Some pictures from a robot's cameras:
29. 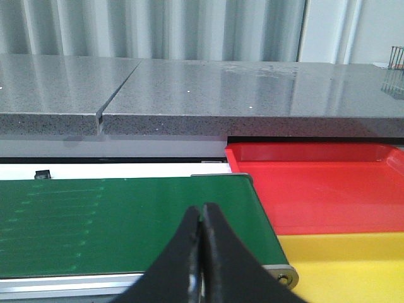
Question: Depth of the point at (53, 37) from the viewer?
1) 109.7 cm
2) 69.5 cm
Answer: 1

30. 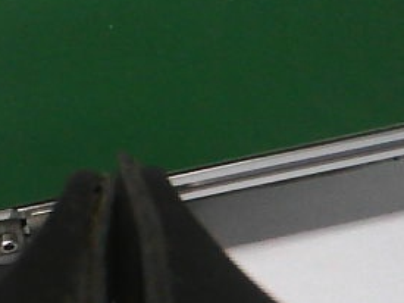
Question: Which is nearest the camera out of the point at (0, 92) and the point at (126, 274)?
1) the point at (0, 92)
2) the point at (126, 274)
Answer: 2

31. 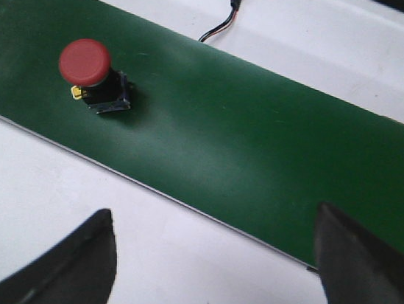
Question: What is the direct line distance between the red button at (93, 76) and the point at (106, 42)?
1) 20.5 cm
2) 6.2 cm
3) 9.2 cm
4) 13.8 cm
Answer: 3

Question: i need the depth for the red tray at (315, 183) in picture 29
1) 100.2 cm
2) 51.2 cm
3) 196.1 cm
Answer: 2

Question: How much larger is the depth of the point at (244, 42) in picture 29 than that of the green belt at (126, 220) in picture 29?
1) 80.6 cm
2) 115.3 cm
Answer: 1

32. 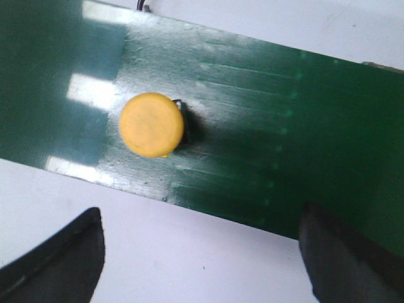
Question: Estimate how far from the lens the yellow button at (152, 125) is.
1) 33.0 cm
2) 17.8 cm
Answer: 2

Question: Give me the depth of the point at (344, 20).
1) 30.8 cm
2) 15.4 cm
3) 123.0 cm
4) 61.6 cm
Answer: 1

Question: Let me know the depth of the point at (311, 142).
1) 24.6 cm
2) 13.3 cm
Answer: 1

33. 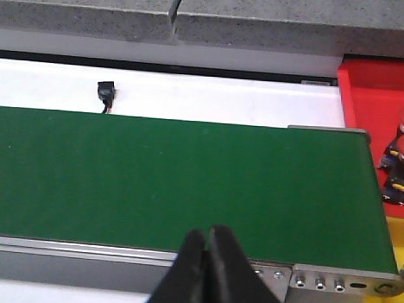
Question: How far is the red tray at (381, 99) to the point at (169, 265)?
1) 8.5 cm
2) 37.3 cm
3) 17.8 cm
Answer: 2

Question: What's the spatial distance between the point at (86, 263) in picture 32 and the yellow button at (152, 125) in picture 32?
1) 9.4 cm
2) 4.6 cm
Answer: 1

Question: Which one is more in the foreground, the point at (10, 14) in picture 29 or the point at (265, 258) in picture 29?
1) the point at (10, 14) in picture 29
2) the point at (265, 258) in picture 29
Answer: 2

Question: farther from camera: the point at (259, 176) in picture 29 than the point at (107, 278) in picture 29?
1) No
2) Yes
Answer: 2

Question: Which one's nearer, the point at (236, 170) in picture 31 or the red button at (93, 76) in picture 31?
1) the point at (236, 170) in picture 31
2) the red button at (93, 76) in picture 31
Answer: 2

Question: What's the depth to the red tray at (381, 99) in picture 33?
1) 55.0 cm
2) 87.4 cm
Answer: 1

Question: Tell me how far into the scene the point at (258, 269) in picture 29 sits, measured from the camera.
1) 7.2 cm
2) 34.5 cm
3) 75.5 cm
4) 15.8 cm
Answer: 1

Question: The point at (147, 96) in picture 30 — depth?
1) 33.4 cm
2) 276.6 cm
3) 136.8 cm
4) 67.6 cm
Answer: 1

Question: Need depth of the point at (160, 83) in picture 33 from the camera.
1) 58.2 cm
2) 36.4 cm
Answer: 1

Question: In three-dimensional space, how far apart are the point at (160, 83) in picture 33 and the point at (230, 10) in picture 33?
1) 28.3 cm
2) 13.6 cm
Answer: 2

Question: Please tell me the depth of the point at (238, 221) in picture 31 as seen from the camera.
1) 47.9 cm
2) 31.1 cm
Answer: 2

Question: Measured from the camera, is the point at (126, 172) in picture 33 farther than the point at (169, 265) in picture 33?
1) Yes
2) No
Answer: 1

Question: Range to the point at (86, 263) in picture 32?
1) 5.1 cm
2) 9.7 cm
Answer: 2

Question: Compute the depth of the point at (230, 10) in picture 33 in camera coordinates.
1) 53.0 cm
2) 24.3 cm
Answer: 1

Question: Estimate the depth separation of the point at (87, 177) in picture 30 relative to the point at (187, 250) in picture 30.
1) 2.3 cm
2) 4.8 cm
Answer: 1

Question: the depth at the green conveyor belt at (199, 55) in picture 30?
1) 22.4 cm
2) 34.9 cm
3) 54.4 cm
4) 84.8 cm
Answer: 2

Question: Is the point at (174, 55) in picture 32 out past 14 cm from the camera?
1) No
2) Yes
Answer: 2

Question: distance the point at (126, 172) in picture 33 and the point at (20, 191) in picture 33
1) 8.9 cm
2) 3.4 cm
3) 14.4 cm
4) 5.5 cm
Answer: 1

